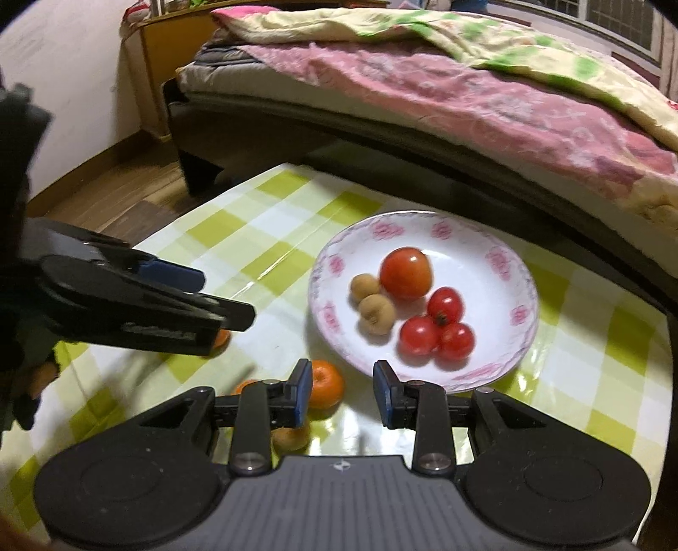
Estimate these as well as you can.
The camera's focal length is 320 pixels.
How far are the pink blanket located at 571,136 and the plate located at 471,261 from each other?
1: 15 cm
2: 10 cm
1
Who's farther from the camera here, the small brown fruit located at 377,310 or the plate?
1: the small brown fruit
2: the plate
2
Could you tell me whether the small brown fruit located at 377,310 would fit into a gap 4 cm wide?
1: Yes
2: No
1
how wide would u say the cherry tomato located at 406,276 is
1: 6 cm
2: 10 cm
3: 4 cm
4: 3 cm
3
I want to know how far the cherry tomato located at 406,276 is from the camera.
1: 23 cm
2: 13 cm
1
